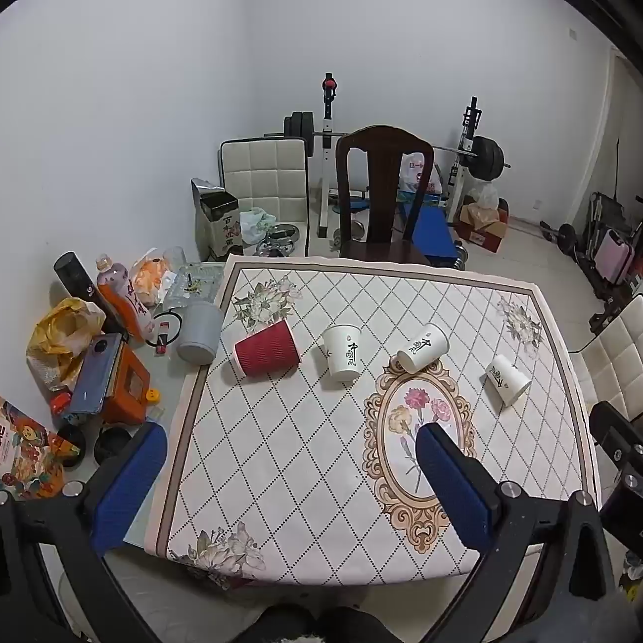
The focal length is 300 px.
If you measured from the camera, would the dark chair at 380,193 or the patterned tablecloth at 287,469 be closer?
That would be the patterned tablecloth.
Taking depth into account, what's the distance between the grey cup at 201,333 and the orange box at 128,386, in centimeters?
About 16.9 cm apart.
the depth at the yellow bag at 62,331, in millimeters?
443 mm or so.
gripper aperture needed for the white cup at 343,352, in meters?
I'd say 0.061 m.
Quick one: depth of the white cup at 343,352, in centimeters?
Roughly 52.4 cm from the viewpoint.
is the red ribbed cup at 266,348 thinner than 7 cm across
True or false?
false
